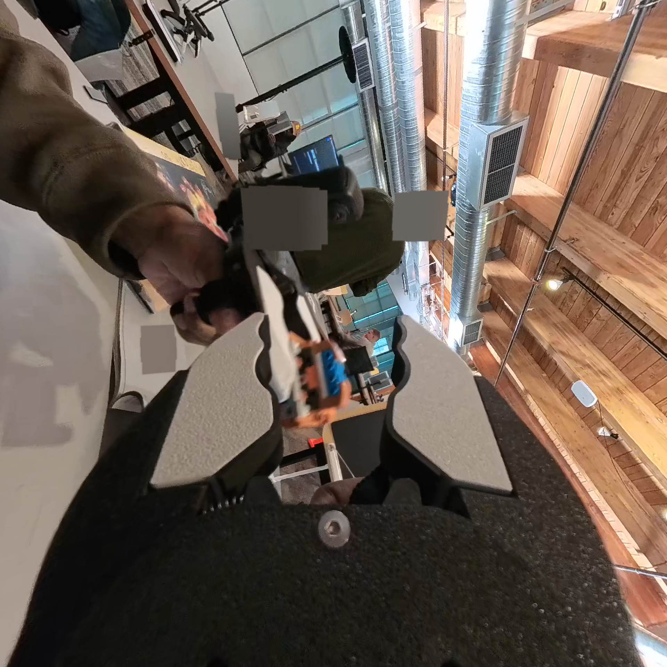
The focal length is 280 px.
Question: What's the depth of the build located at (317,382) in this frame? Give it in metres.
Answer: 0.193 metres

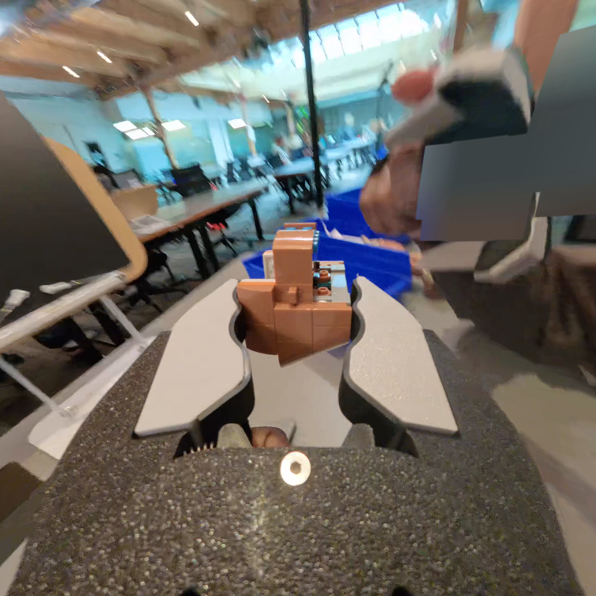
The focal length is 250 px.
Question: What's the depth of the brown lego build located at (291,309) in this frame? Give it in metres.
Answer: 0.103 metres

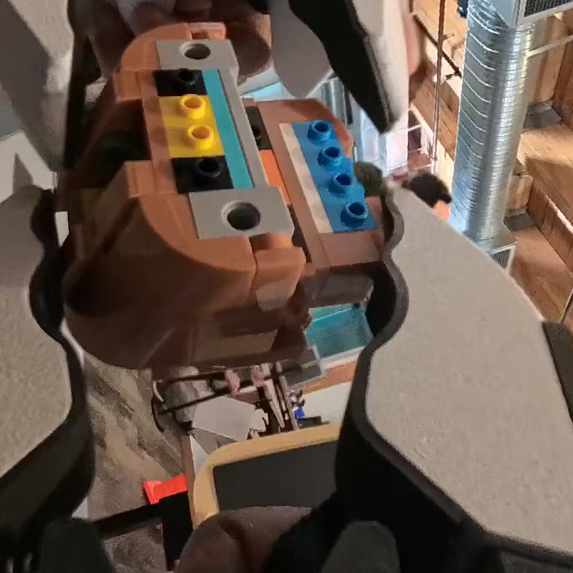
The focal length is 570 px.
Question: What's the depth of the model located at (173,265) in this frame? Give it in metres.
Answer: 0.090 metres

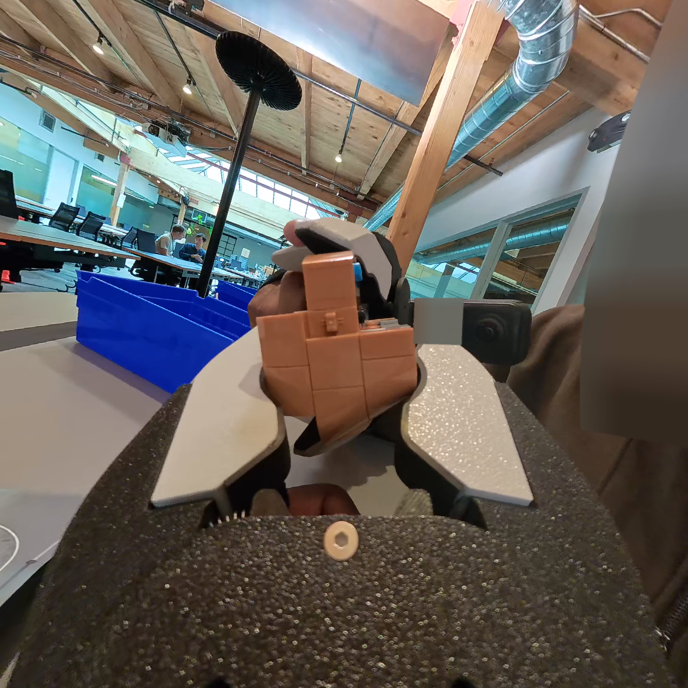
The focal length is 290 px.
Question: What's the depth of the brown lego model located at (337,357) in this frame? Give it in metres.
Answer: 0.090 metres

